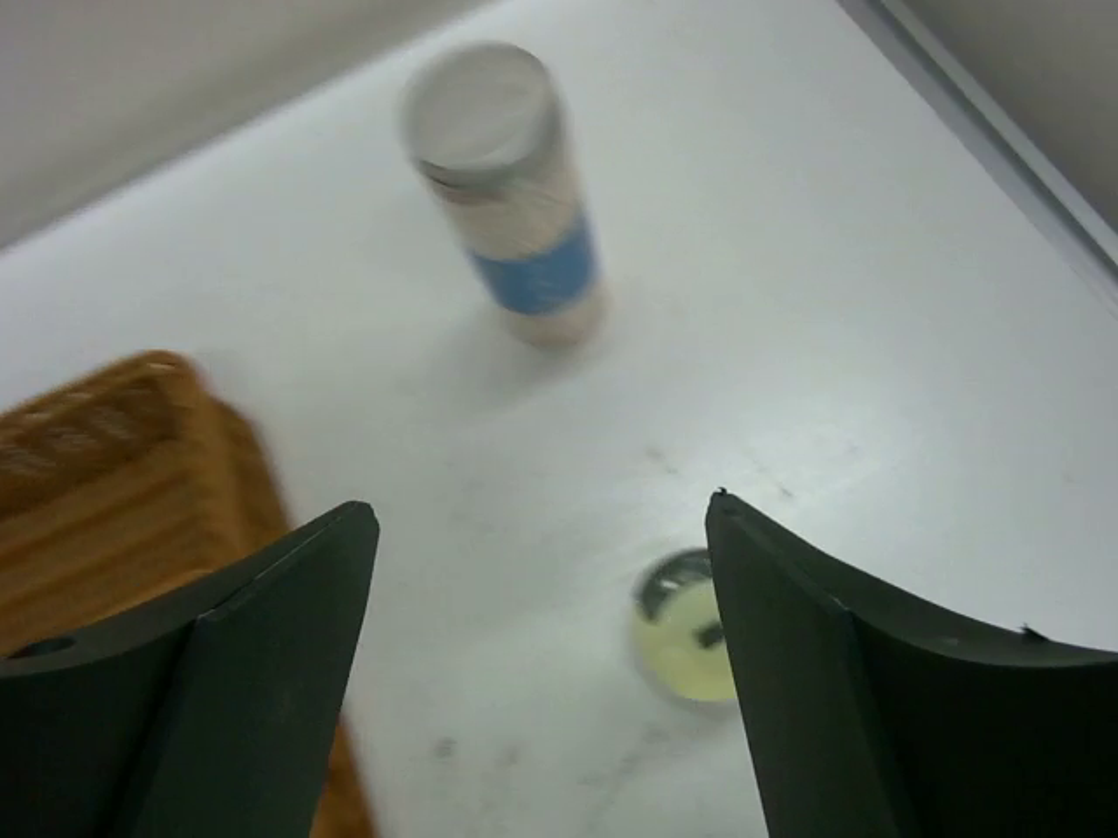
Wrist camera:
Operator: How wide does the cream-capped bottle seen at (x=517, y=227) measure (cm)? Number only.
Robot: 5.2
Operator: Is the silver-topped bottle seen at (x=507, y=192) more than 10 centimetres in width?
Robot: No
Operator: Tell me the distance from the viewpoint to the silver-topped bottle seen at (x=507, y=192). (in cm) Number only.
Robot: 24.8
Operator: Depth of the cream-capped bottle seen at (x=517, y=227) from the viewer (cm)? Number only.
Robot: 26.8
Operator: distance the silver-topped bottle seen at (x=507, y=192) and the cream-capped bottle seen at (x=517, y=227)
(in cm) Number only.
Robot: 2.1
